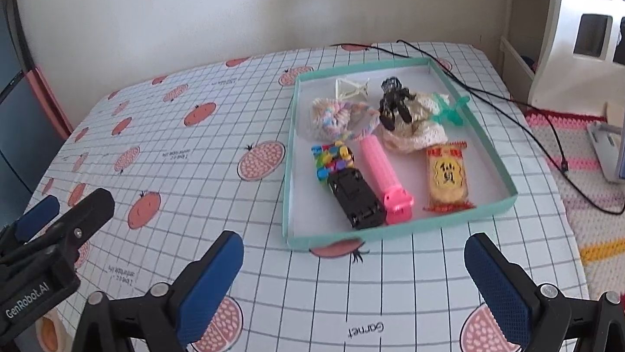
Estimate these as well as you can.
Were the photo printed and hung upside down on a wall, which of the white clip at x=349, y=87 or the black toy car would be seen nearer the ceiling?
the black toy car
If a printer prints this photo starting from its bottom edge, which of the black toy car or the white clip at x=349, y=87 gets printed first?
the black toy car
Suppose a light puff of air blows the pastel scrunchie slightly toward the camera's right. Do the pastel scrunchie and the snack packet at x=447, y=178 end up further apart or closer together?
closer together
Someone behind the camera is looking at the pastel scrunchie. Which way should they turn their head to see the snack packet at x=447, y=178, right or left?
right
